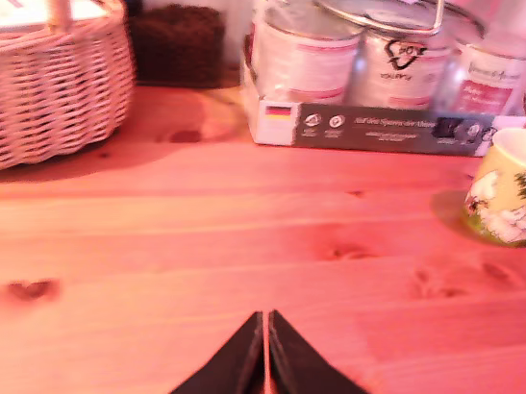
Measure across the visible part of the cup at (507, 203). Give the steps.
Physical span ≈ 10.6 cm
Edge pixels: (507, 128), (507, 245)
Span in the image = 245 - 128 = 117 px
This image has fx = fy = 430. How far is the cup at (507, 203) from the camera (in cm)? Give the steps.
Distance from the camera = focal length * physical span / span in the image = 430 * 10.6 / 117 = 39.0 cm
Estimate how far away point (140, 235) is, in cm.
35.0
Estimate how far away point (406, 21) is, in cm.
46.1
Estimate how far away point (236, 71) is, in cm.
62.6
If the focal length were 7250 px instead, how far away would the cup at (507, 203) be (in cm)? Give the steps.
Distance from the camera = focal length * physical span / span in the image = 7250 * 10.6 / 117 = 656.8 cm
